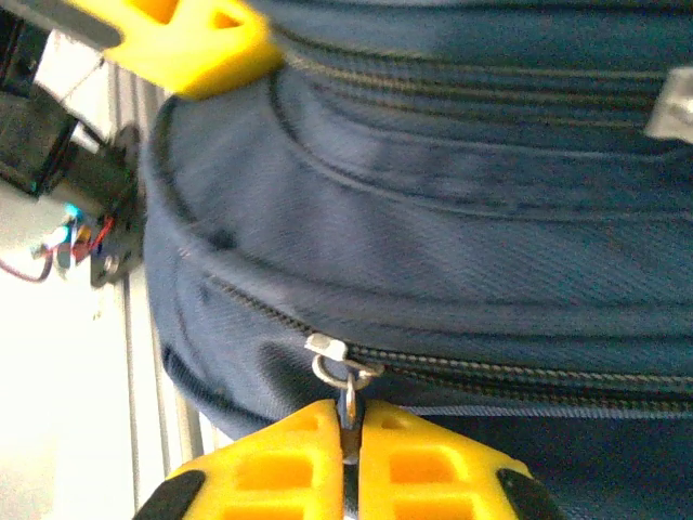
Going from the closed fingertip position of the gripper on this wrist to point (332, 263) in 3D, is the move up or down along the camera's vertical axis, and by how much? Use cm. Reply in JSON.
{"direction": "up", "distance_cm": 3.5}

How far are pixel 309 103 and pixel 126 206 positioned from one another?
1.281ft

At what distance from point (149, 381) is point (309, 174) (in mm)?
292

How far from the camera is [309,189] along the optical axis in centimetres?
8.9

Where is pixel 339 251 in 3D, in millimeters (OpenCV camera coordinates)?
(-1, -2, 82)

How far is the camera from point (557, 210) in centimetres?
7.3

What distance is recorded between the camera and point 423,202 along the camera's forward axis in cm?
7.7

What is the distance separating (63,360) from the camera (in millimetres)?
392

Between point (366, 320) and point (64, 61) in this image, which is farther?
point (64, 61)

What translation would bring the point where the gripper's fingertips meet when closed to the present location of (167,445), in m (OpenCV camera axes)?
(-0.123, 0.089, 0.196)

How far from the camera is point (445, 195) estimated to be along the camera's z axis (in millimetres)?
75

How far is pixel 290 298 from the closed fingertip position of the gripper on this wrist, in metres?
0.033

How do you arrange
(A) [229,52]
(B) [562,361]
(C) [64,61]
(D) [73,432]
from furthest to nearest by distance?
(C) [64,61] > (D) [73,432] > (A) [229,52] > (B) [562,361]

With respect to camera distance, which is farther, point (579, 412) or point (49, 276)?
point (49, 276)

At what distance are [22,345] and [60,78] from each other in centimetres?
40.6

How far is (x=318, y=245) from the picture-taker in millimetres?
84

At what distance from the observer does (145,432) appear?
0.305 m

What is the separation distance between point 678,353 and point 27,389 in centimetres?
50.6

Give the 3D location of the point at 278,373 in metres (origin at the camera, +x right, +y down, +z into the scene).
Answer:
(-0.015, 0.024, 0.094)

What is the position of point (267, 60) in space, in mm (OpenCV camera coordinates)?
(-19, -49, 101)

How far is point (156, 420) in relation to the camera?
30.3cm

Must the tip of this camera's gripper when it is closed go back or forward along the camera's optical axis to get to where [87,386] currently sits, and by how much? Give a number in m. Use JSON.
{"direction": "forward", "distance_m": 0.266}

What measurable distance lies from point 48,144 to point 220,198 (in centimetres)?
33.7

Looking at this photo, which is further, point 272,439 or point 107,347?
point 107,347

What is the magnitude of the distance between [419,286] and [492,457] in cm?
3.0

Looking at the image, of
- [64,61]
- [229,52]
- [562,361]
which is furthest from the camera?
[64,61]

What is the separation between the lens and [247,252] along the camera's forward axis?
0.297 feet
